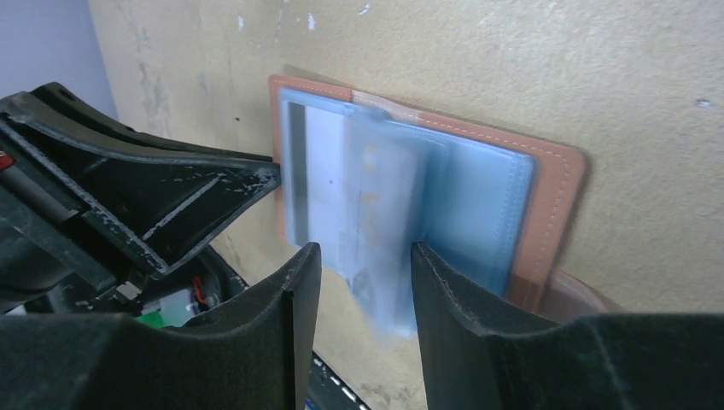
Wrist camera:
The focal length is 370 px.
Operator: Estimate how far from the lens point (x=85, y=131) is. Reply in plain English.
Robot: It's roughly 16.4 cm from the lens.
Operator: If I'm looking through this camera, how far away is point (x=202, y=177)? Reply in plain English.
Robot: I'd estimate 19.2 cm.
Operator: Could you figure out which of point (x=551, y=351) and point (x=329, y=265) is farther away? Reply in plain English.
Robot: Point (x=329, y=265) is deeper.
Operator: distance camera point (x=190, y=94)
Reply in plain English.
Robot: Its depth is about 30.9 cm.
